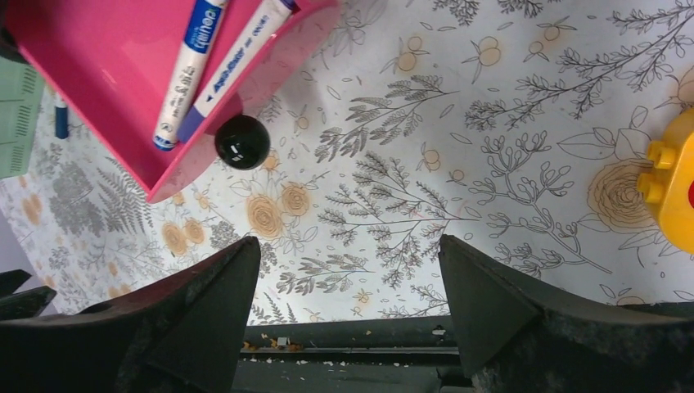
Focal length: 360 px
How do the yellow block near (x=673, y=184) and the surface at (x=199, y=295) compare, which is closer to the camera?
The surface at (x=199, y=295) is closer to the camera.
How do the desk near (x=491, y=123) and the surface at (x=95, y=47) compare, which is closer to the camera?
The desk near (x=491, y=123) is closer to the camera.
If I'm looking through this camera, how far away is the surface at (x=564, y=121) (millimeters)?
Around 185 millimeters.
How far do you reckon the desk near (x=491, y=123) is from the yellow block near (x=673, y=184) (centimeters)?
Close to 8.6 centimeters.
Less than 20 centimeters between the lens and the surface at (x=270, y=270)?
No
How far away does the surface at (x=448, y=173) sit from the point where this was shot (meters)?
It's roughly 0.223 meters from the lens.
